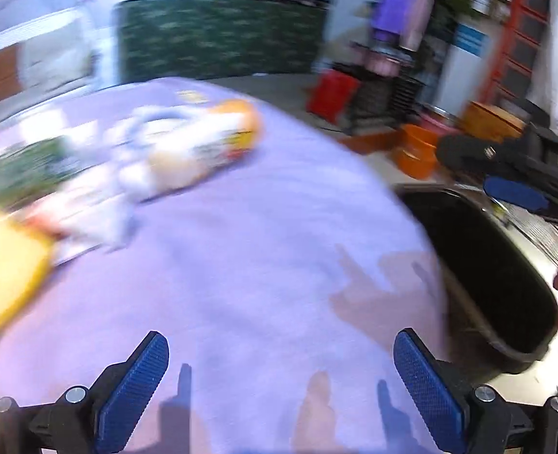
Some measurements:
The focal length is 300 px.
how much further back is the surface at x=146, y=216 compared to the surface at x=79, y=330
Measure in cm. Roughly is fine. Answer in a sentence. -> Behind the surface at x=79, y=330, at a greater camera distance, sits the surface at x=146, y=216, by 10 centimeters.
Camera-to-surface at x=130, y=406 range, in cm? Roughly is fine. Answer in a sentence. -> In camera coordinates, the surface at x=130, y=406 has a depth of 7 centimeters.
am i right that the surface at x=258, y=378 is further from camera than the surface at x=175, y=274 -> no
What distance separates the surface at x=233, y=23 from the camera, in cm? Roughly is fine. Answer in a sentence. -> The surface at x=233, y=23 is at a depth of 198 centimeters.
